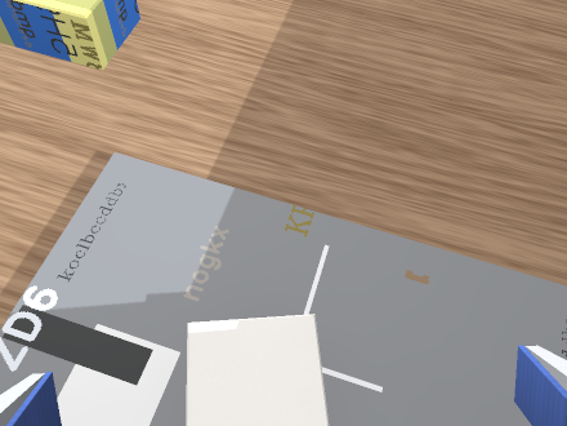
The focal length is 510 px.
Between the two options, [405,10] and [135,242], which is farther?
[405,10]

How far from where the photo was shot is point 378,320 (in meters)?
0.148

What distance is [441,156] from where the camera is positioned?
200 millimetres

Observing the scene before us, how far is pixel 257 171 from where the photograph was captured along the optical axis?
19.2 cm

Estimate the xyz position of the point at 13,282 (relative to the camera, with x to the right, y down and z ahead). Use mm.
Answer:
(-87, 22, 164)

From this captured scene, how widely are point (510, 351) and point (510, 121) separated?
0.352ft

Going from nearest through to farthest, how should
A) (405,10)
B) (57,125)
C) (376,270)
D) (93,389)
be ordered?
1. (93,389)
2. (376,270)
3. (57,125)
4. (405,10)

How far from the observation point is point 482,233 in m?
0.183

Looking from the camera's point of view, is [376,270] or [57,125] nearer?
[376,270]

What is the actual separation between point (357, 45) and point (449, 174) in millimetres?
78

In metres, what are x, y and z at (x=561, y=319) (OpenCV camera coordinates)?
(0.082, 0.031, 0.151)

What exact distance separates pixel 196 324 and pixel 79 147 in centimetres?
10.4

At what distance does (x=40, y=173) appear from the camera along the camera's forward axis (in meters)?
0.187

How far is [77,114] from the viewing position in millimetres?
202

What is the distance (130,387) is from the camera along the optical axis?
5.30 inches

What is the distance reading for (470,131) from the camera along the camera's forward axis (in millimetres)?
208

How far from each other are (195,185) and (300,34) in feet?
0.348
